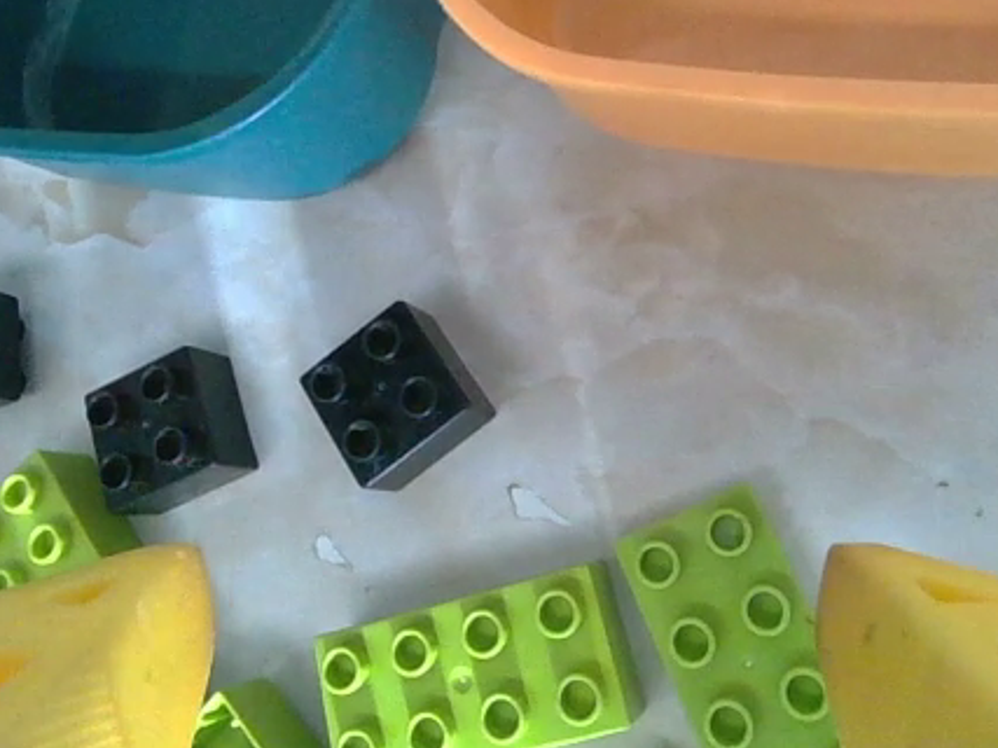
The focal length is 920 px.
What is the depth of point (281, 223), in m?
0.253
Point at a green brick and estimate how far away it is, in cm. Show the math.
Location: (522, 667)
Opposite edges: (327, 716), (624, 642)
Apparent size = √((624 - 327)² + (716 - 642)²) = 306 px
Actual size ≈ 6.5 cm
Distance from the camera = focal length · actual size / apparent size = 920 · 6.5 / 306 = 19.5 cm
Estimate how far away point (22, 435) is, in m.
0.259
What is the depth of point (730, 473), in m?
0.201
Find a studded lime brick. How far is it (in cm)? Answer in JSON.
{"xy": [50, 524], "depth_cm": 22.5}
